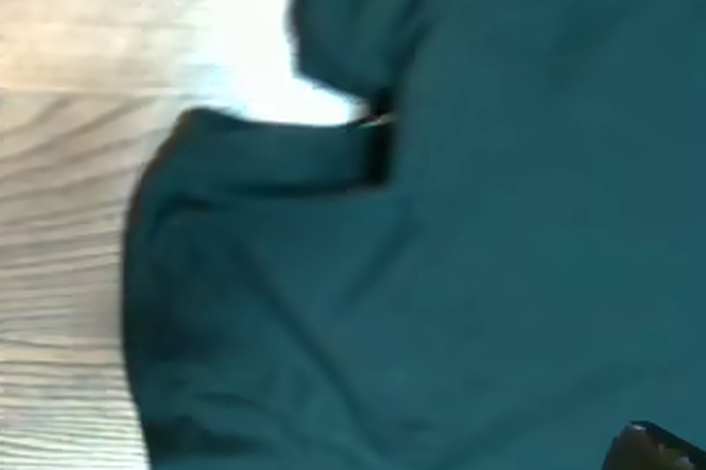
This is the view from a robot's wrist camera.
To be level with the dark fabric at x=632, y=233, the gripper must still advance 0.263 meters.
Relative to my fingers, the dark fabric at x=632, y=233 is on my right.
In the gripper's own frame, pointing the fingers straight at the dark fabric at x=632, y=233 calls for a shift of 0.193 meters to the right and 0.111 meters down.
